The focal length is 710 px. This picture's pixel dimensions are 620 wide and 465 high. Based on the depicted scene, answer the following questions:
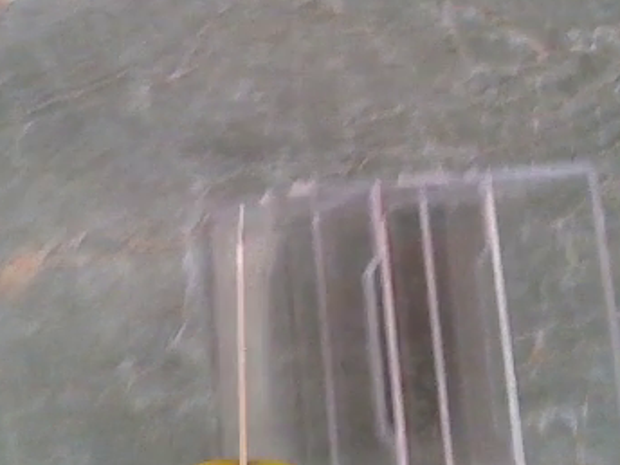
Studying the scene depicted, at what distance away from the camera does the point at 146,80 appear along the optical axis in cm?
26.4

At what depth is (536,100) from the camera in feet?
0.966

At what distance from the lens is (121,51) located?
0.864 ft

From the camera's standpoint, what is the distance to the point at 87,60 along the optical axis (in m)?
0.260

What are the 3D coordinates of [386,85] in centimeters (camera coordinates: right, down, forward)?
(3.0, -5.8, 28.3)

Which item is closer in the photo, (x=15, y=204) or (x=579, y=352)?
(x=15, y=204)

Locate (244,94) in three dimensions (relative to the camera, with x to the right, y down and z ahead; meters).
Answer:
(-0.026, -0.053, 0.270)

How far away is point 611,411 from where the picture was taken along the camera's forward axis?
0.918ft

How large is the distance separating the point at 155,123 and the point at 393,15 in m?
0.106

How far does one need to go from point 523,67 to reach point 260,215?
0.413 feet

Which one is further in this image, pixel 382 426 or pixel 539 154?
pixel 539 154

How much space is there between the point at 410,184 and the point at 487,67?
60mm

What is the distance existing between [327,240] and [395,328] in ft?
0.137

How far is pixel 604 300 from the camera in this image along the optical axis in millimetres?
287

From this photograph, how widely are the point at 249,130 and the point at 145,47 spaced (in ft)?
0.168

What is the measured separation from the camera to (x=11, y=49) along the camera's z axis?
25.5cm

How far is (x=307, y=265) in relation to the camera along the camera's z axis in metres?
0.265

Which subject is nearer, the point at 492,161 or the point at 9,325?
the point at 9,325

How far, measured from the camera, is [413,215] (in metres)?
0.276

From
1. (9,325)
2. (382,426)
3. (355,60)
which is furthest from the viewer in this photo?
(355,60)

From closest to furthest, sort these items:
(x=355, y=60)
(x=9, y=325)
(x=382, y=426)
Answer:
(x=9, y=325)
(x=382, y=426)
(x=355, y=60)

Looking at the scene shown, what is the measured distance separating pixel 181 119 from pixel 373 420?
13.3cm

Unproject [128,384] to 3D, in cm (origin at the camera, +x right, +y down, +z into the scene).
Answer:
(-6.4, 5.4, 24.5)
